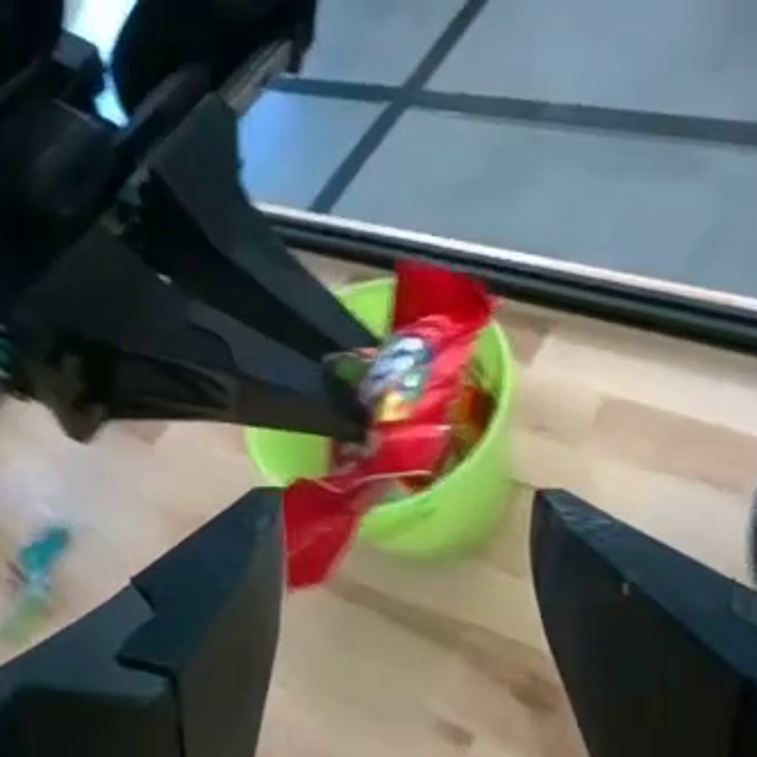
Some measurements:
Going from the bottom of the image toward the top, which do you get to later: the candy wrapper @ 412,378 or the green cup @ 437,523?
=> The candy wrapper.
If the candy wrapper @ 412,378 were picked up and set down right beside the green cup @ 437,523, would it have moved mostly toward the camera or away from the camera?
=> Away from the camera.
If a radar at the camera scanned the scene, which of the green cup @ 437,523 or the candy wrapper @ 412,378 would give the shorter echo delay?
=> The candy wrapper.
